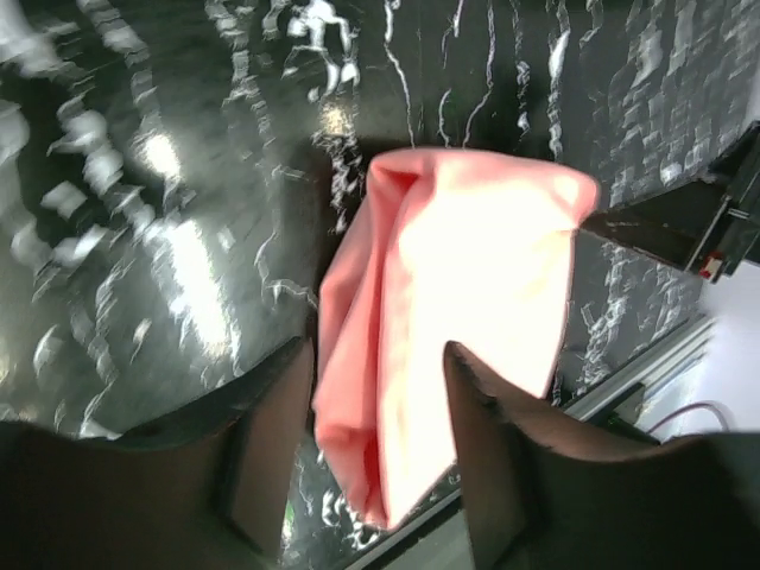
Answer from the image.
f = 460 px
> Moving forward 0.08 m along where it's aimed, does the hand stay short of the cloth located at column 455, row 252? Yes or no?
yes
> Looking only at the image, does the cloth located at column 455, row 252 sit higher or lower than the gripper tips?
In the image, the cloth located at column 455, row 252 appears higher than the gripper tips.
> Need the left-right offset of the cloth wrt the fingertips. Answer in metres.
Compared with the fingertips, the cloth sits off to the side by 0.044 m right.
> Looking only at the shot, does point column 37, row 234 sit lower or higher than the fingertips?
Point column 37, row 234 is higher in the shot.
